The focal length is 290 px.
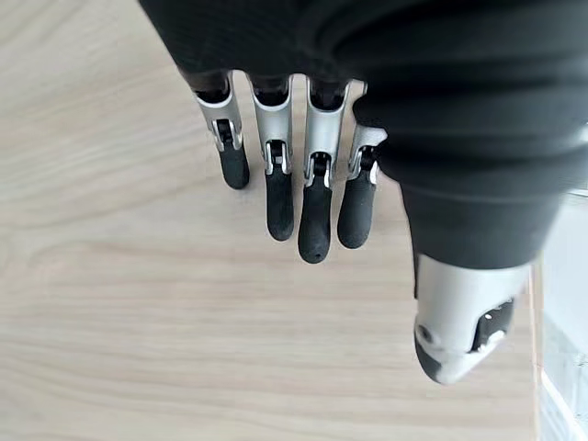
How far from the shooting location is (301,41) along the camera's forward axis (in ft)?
0.20

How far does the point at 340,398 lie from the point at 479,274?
0.512 ft

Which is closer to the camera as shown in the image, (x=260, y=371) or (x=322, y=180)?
(x=322, y=180)

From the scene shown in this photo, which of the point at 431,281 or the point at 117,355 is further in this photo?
the point at 117,355

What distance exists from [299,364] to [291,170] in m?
0.12

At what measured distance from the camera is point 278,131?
146mm

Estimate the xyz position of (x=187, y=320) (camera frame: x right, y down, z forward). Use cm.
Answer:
(-8.1, 5.9, 20.5)

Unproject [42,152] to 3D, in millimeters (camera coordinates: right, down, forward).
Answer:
(-201, -66, 223)

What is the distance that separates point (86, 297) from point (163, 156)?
5.09 inches

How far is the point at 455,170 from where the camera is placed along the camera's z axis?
5.2cm

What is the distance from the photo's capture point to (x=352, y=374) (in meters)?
0.18

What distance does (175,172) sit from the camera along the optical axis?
0.641 ft

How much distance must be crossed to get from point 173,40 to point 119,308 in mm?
204

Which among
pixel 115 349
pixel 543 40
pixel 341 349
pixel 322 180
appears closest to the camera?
pixel 543 40

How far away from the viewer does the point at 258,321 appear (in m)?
0.19

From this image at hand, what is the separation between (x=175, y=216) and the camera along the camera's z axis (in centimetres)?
19.8

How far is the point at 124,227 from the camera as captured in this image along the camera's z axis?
0.694ft

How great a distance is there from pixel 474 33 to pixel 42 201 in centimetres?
29.6

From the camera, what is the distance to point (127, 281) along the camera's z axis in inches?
8.48

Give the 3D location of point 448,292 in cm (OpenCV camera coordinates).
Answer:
(3.5, 1.3, 6.8)

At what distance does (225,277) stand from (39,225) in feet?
0.55

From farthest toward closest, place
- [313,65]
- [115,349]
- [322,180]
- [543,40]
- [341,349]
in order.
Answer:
[115,349] → [341,349] → [322,180] → [313,65] → [543,40]

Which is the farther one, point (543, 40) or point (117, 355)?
point (117, 355)
